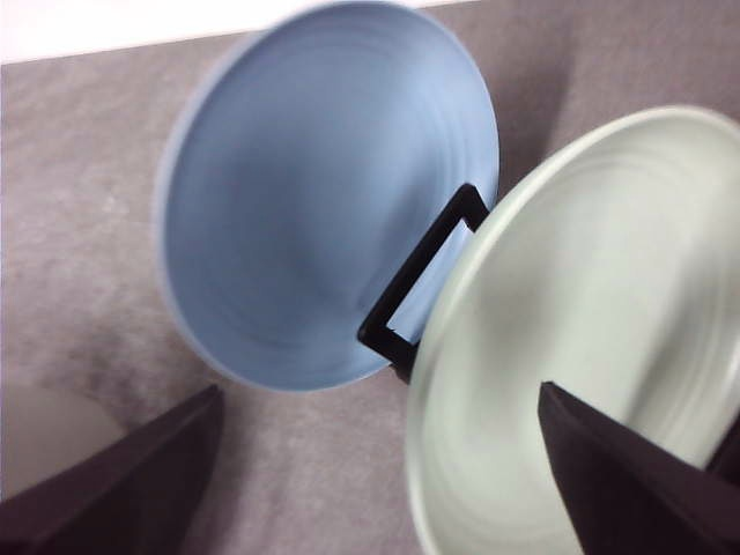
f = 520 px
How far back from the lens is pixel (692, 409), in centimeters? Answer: About 24.4 cm
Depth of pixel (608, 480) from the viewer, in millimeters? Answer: About 93 mm
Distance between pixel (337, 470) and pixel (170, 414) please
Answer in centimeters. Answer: About 24.8 cm
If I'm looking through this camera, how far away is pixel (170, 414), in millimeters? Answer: About 108 mm
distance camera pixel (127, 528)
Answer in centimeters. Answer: About 8.5 cm
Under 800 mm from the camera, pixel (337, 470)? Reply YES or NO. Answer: YES
